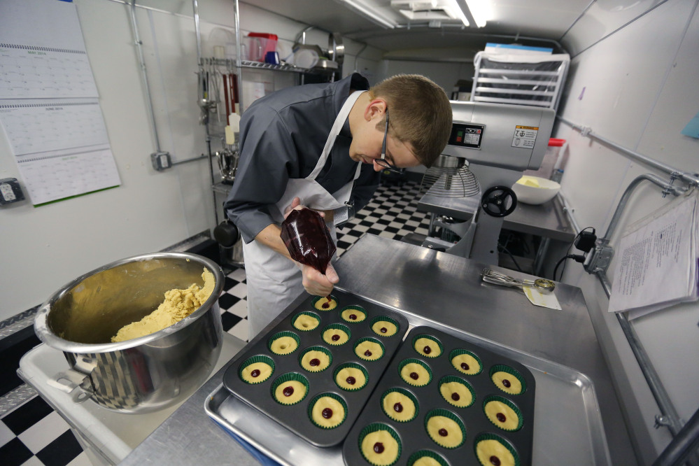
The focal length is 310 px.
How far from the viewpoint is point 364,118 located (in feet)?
3.83

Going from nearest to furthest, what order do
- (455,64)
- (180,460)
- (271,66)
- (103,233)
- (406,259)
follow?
(180,460)
(406,259)
(103,233)
(271,66)
(455,64)

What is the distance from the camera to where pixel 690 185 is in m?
0.90

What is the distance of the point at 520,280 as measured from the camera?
1339 millimetres

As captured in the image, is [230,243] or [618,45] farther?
[230,243]

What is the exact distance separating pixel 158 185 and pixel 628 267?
10.1ft

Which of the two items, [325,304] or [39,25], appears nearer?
[325,304]

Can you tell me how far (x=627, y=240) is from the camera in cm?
115

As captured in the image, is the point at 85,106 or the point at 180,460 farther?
the point at 85,106

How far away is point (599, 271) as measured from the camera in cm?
135

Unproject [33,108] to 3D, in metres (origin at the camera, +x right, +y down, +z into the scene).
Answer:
(-1.82, -0.72, 1.79)

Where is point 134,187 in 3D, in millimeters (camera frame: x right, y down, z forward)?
(-1707, -364, 2473)

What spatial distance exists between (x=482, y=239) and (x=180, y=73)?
270 centimetres

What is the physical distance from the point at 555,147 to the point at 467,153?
6.98ft

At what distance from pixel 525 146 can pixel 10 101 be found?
8.75ft

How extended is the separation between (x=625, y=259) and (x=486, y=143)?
694mm

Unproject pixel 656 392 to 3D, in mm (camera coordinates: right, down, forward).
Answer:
(795, 412, 806)

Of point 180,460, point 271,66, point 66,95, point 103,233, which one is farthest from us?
point 271,66

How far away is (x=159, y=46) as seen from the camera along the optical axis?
241 centimetres

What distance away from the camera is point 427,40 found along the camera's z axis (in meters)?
4.98

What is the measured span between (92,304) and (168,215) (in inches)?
82.8

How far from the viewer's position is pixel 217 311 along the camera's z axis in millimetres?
896

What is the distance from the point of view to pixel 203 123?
278 cm
